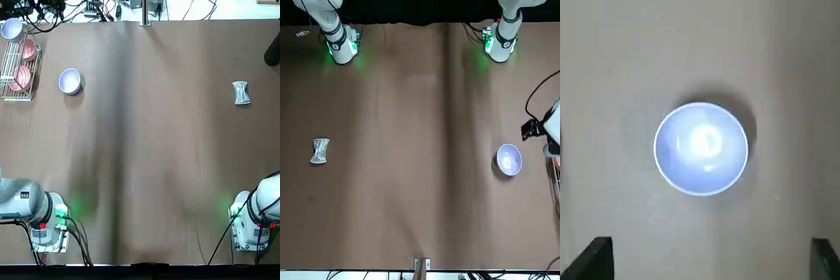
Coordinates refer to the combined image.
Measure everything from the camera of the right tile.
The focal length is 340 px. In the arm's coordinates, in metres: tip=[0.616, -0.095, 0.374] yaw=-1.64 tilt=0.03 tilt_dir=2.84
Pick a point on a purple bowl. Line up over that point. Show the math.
Purple bowl: pixel (701, 148)
Spot straight below the gripper: (732, 131)
Error right in the picture ~ -0.047 m
Error up in the picture ~ -0.026 m
Picture right, in the arm's axes = (cos(yaw), sin(yaw)) = (cos(-1.64), sin(-1.64)) = (-0.069, -0.998)
Picture up, in the arm's axes = (-sin(yaw), cos(yaw)) = (0.998, -0.069)
Move = error right * picture right + error up * picture up = -0.047 * (-0.069, -0.998) + (-0.026) * (0.998, -0.069) = (-0.023, 0.049) m
Goal = tip + move = (0.616, -0.095) + (-0.023, 0.049) = (0.593, -0.046) m
Length of the move = sqrt((-0.023)**2 + 0.049**2) = 0.054 m
Lined up before moving (within 0.02 m)? 0.054 >= 0.02, so no
